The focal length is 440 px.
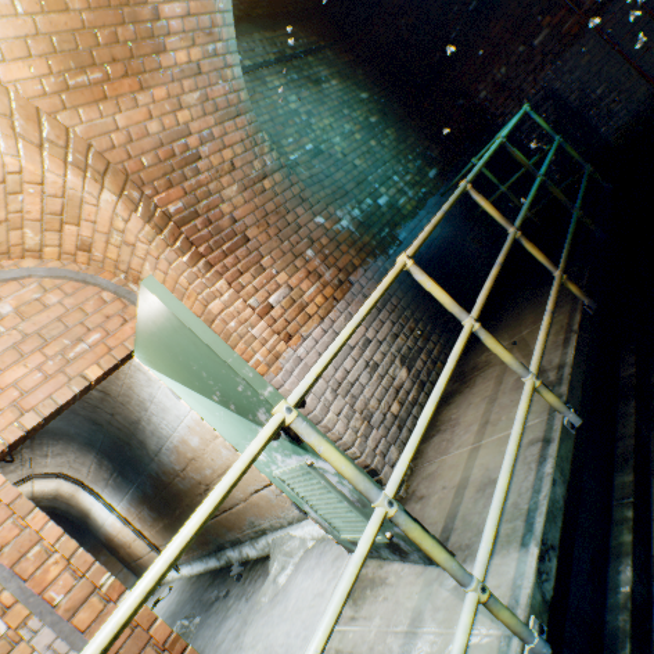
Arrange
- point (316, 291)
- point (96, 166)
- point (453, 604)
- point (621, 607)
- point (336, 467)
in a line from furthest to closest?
point (316, 291)
point (96, 166)
point (621, 607)
point (453, 604)
point (336, 467)

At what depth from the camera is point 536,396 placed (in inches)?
113

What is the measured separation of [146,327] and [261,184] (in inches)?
81.3

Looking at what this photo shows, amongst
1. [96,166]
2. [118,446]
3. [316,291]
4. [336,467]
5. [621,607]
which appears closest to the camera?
[336,467]

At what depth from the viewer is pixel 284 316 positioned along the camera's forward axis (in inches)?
145

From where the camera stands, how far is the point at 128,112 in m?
2.99

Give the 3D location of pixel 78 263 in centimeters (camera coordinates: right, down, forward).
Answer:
(-179, -45, 309)

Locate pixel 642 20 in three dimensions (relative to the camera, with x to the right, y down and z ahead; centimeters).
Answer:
(383, -373, 583)

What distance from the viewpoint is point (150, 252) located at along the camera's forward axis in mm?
2964

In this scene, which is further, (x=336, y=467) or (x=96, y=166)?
(x=96, y=166)

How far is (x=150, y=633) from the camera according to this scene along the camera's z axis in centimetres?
223

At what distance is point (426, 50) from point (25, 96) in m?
6.55

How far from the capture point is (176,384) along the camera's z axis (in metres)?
2.90

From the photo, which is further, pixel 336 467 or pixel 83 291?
pixel 83 291

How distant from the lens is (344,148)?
5596 mm

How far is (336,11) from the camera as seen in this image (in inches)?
287

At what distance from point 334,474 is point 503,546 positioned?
852mm

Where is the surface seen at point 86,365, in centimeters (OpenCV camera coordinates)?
(-157, 25, 278)

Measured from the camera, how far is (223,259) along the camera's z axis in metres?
3.53

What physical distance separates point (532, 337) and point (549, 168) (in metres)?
4.94

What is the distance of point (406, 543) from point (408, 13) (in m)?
7.68

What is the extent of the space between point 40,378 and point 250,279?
1.68 m

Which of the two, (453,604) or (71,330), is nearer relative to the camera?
(453,604)
